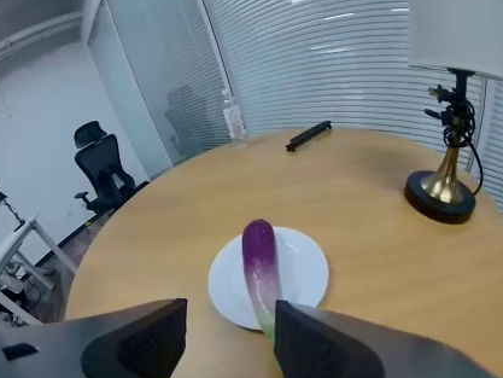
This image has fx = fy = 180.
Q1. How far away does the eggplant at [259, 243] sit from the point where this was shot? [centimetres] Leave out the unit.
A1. 22.1

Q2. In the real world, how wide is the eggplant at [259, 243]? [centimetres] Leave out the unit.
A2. 3.6

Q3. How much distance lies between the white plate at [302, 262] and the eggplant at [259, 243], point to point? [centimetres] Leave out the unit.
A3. 6.3

